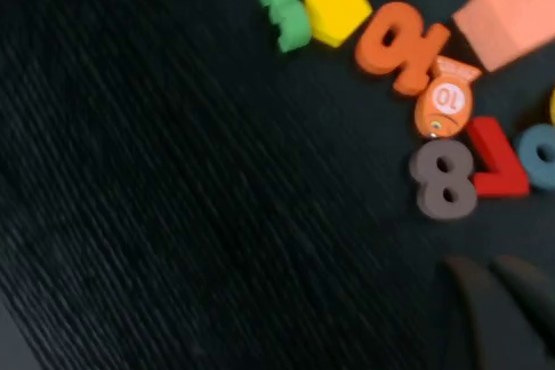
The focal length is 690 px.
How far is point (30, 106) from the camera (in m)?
0.336
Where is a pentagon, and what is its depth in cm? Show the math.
Position in the image: (337, 8)
Opposite edges: (310, 16), (367, 3)
Span in pixels = √((367 - 310)² + (16 - 3)²) = 58 px
Actual span ≈ 3.0 cm
Distance from the camera = focal length × actual span / span in pixels = 690 × 3.0 / 58 = 35.7 cm
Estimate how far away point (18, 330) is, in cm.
31.1
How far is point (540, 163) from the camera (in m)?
0.334
